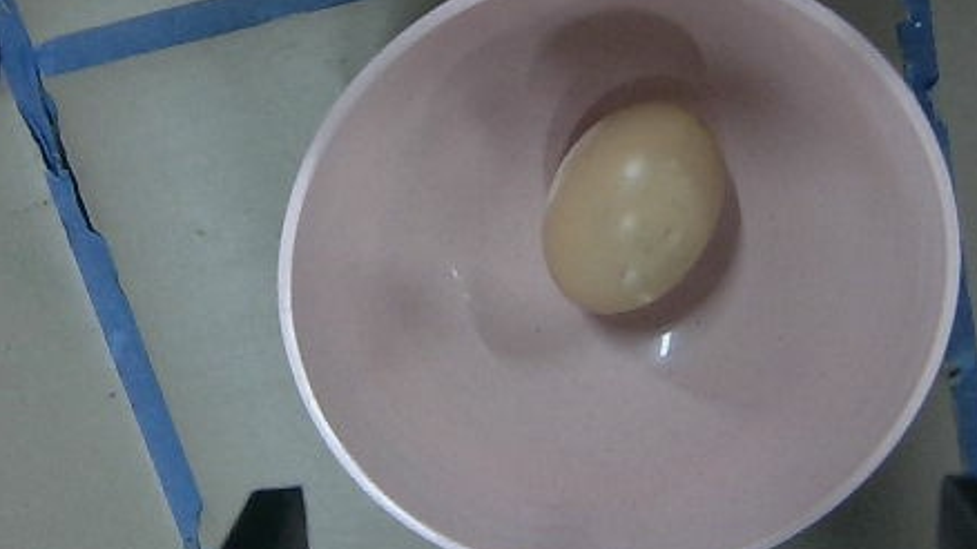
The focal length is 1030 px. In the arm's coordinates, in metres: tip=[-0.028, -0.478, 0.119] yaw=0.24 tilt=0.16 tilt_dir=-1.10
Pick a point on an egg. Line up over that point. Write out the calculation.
Egg: at (641, 186)
Where the gripper would land: (573, 285)
Gap right in the image: about 0.015 m
Gap up in the image: about 0.025 m
Image right, in the arm's axes = (cos(yaw), sin(yaw)) = (cos(0.24), sin(0.24)) = (0.971, 0.238)
Image up, in the arm's axes = (-sin(yaw), cos(yaw)) = (-0.238, 0.971)
Move = gap right * image right + gap up * image up = 0.015 * (0.971, 0.238) + 0.025 * (-0.238, 0.971) = (0.009, 0.028) m
New position = tip + move = (-0.028, -0.478) + (0.009, 0.028) = (-0.019, -0.450) m
Distance to move = sqrt(0.009^2 + 0.028^2) = 0.029 m
Lined up before the move (within 0.02 m)? 0.029 >= 0.02, so no
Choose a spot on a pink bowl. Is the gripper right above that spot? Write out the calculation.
Pink bowl: at (560, 447)
Where the gripper would land: (573, 285)
Gap right in the image: about -0.003 m
Gap up in the image: about -0.039 m
Image right, in the arm's axes = (cos(yaw), sin(yaw)) = (cos(0.24), sin(0.24)) = (0.971, 0.238)
Image up, in the arm's axes = (-sin(yaw), cos(yaw)) = (-0.238, 0.971)
Move = gap right * image right + gap up * image up = -0.003 * (0.971, 0.238) + (-0.039) * (-0.238, 0.971) = (0.006, -0.039) m
New position = tip + move = (-0.028, -0.478) + (0.006, -0.039) = (-0.022, -0.517) m
Distance to move = sqrt(0.006^2 + (-0.039)^2) = 0.039 m
Lined up (within 0.02 m)? 0.039 >= 0.02, so no
